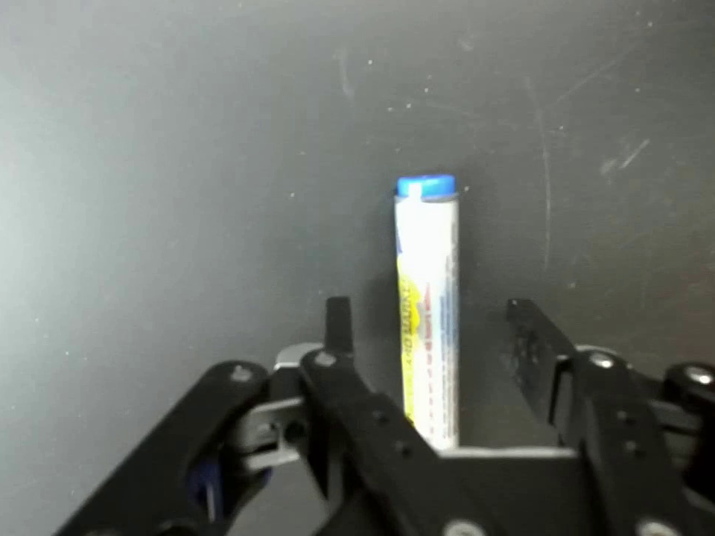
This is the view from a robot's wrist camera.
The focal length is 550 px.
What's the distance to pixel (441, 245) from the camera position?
The depth is 16.6 cm.
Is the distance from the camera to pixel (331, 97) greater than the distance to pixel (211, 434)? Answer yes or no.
yes
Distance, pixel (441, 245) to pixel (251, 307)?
Best guess: 6.6 cm.
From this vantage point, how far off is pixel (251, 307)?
I'd estimate 18.1 cm.
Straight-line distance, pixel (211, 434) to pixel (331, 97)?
They're about 11.0 cm apart.
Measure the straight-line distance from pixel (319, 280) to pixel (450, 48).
The distance is about 8.3 cm.
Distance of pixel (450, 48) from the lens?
Approximately 16.7 cm.
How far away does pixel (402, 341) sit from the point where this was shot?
It's roughly 17.9 cm from the lens.
